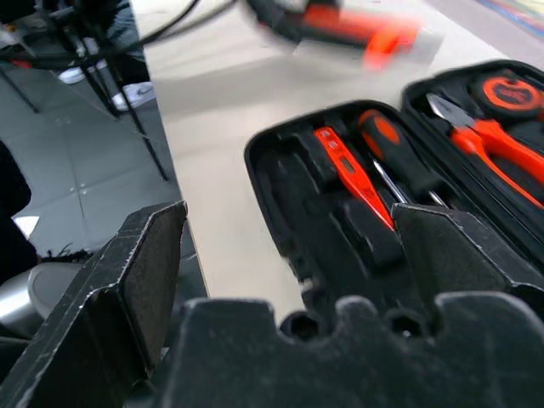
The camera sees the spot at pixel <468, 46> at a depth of 37.9 centimetres.
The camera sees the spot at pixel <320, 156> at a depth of 26.7 centimetres.
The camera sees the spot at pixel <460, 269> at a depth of 7.0 centimetres.
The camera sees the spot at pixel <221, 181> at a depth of 27.8 centimetres.
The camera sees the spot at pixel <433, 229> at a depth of 8.1 centimetres.
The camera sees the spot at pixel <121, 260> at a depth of 6.2 centimetres.
